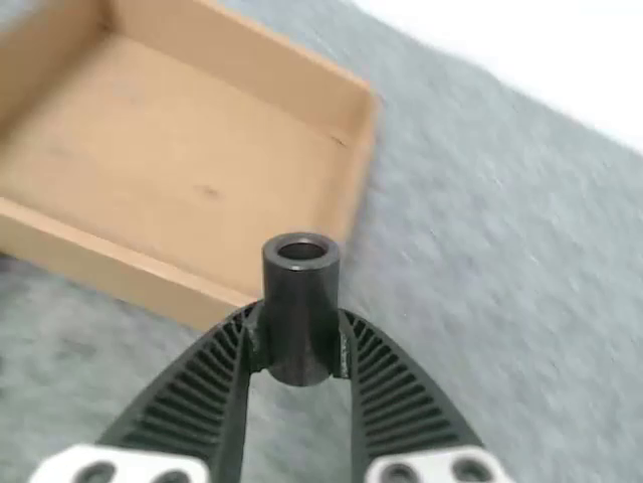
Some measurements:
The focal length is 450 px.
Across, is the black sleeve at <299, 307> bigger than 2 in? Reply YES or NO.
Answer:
NO.
